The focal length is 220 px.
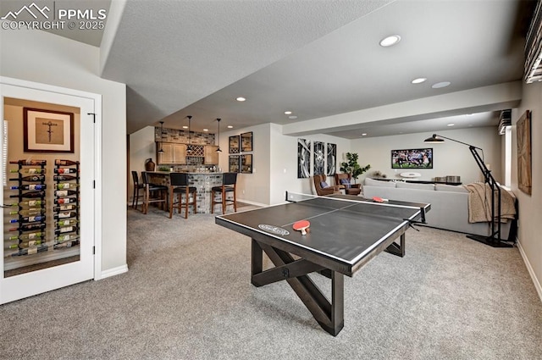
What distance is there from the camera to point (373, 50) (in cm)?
245

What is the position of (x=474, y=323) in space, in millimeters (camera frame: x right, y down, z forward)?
(1543, 1084, 1660)

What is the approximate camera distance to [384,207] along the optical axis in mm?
2373

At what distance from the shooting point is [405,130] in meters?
7.40

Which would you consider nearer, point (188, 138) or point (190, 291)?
point (190, 291)

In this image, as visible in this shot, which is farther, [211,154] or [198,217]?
[211,154]

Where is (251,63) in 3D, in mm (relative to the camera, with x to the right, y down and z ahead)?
(-169, -1035, 1940)

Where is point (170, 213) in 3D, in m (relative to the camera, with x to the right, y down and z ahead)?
(-2.30, 0.78, 5.02)

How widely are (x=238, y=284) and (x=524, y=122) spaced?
3991 millimetres

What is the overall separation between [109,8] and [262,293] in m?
2.77

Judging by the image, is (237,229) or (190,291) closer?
(237,229)

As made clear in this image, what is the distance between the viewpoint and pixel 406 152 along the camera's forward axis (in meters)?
8.37

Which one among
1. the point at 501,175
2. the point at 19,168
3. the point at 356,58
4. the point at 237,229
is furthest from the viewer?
the point at 501,175

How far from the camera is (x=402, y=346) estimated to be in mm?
1446

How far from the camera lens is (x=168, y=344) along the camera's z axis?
4.80 feet

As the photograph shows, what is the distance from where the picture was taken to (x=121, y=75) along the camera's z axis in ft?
7.38

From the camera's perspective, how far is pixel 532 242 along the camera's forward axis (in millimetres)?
2410

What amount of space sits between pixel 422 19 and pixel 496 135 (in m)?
7.35

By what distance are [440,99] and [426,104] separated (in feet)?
0.71

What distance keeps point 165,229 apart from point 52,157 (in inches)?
90.1

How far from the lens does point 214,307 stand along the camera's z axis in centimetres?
185

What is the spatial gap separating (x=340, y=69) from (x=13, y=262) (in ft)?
13.4

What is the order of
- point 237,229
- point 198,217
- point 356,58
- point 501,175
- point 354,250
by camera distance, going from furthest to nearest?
point 501,175 > point 198,217 > point 356,58 > point 237,229 > point 354,250
